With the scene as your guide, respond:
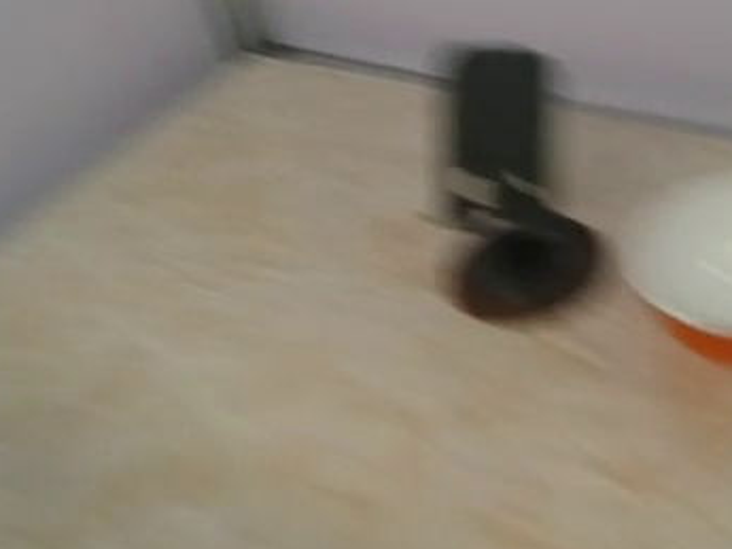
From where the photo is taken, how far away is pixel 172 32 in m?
0.920

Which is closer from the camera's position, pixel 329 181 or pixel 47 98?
pixel 329 181

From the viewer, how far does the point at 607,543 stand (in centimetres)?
46.3

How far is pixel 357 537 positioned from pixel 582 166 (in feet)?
1.011

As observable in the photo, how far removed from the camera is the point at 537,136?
1.789 ft

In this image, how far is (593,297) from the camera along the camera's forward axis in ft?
1.931

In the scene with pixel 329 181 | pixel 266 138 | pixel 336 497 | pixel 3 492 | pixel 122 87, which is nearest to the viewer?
pixel 336 497

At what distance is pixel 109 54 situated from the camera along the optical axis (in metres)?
0.877

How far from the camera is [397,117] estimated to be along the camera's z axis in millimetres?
803

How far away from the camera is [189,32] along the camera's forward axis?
93.5 centimetres

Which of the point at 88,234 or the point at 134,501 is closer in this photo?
the point at 134,501

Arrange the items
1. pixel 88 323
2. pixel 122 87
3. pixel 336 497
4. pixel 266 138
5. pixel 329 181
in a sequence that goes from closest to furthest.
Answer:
pixel 336 497 < pixel 88 323 < pixel 329 181 < pixel 266 138 < pixel 122 87

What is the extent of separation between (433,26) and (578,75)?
130 millimetres

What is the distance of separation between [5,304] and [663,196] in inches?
17.49

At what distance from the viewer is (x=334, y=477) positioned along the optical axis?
53.5cm

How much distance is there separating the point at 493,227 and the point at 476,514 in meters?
0.206

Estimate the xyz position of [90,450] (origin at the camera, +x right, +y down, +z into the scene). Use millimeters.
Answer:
(-153, 98, 596)

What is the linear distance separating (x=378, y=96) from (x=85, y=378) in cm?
32.7

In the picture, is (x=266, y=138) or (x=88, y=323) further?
(x=266, y=138)

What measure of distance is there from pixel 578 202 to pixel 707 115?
0.416 feet

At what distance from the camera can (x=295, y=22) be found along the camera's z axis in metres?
0.936

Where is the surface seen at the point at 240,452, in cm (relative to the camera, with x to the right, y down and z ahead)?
(-6.6, 9.3, 56.6)

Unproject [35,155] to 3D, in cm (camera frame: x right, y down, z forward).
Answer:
(-26.5, -9.3, 85.2)
